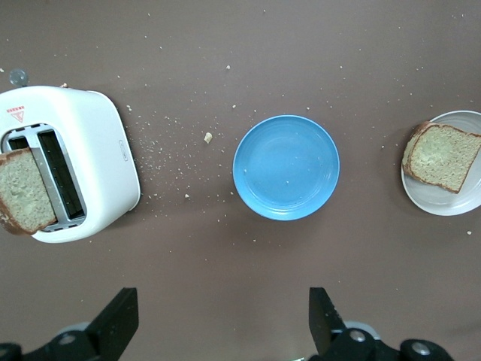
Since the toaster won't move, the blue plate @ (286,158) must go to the left in the image to meet it.
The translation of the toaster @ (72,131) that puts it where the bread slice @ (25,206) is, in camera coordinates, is 2 inches left, 4 inches down and 1 inch back.
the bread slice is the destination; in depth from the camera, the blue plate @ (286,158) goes closer
